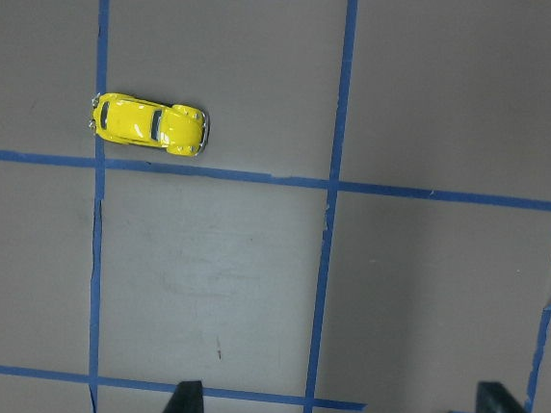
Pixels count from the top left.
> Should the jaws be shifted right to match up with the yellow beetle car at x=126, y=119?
no
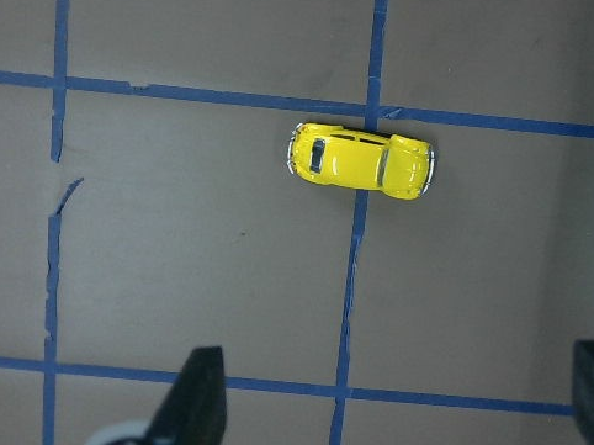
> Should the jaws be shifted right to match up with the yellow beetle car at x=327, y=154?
no
